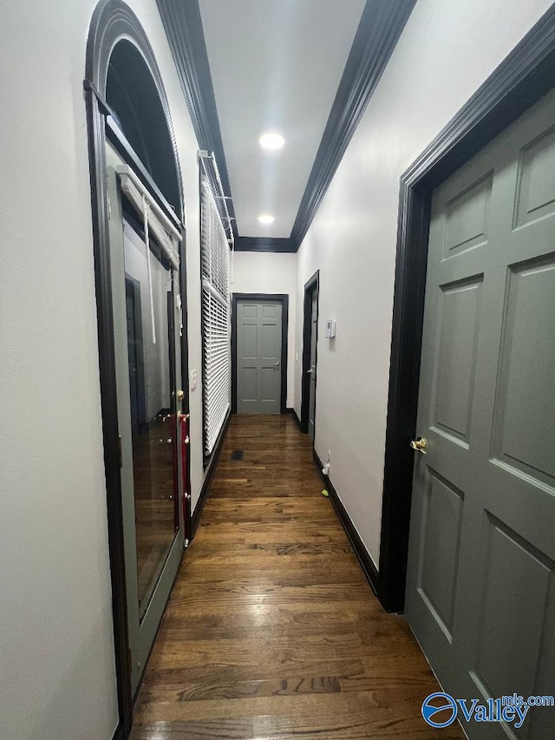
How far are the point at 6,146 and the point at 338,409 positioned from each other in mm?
2186

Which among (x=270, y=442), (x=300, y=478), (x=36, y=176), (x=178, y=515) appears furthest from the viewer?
(x=270, y=442)

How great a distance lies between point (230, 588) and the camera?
1.53 metres

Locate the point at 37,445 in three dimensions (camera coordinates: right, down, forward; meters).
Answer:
(-0.51, 0.16, 0.59)

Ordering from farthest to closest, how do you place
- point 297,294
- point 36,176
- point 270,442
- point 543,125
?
1. point 297,294
2. point 270,442
3. point 543,125
4. point 36,176

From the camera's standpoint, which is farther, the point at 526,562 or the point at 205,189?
the point at 205,189

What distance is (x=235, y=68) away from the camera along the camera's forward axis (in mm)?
1696

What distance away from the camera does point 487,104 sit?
813 mm

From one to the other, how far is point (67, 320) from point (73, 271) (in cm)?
13

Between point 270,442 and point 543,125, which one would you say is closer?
point 543,125

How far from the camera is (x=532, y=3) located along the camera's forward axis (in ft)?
2.26

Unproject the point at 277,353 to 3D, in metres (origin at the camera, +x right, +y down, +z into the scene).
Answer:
(0.01, -0.30, 4.92)

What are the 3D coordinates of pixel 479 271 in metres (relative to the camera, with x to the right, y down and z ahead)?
(0.70, -0.34, 0.95)

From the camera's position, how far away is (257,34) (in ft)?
4.92

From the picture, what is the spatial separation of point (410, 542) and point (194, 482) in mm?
1418

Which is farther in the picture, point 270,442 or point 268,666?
point 270,442

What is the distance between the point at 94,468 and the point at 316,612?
1.34 meters

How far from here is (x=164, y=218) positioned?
1236mm

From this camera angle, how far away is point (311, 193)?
3.03 metres

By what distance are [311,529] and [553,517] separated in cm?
158

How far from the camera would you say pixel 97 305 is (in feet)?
2.58

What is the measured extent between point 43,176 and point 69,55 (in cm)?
37

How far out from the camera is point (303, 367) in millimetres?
4078
